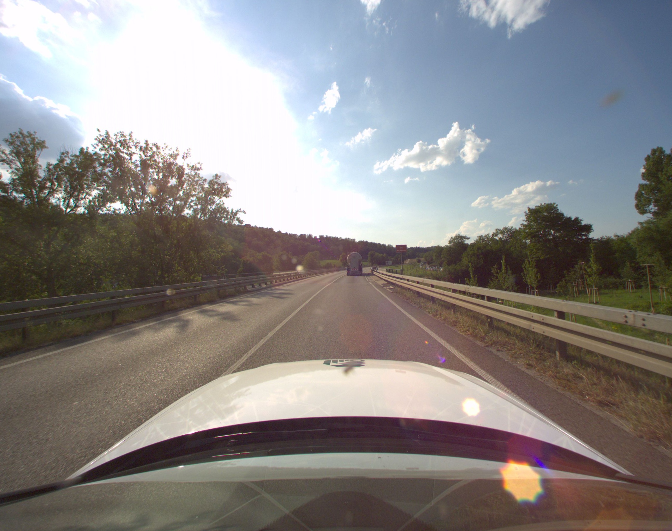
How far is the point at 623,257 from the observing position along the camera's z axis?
134 ft

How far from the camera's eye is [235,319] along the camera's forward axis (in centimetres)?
722

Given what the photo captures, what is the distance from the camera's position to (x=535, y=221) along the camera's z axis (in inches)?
2006

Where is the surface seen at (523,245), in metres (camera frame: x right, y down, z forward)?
(39.81, -3.94, 54.69)

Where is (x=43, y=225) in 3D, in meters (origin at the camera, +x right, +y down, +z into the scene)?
(-26.99, -3.41, 22.87)

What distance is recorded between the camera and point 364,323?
21.2 feet

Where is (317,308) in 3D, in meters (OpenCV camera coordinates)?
(-0.80, 1.56, 8.82)

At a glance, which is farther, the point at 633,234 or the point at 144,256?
the point at 633,234

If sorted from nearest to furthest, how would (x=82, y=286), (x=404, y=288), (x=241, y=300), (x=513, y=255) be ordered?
1. (x=241, y=300)
2. (x=404, y=288)
3. (x=82, y=286)
4. (x=513, y=255)

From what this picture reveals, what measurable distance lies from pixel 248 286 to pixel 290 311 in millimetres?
11635

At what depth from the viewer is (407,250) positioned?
67.0 ft

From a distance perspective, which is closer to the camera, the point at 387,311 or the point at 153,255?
the point at 387,311

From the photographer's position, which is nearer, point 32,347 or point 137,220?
point 32,347

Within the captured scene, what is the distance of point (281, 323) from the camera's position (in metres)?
6.64

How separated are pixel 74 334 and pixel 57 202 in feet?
122

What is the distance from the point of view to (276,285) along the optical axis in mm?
19831

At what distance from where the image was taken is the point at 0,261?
25.6 metres

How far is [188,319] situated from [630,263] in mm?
59116

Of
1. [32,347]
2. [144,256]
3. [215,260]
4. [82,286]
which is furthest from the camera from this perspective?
[215,260]

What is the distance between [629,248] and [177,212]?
2734 inches

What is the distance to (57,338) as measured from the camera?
560 cm

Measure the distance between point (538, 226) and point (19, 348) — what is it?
64680mm

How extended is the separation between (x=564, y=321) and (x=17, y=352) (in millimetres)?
9325
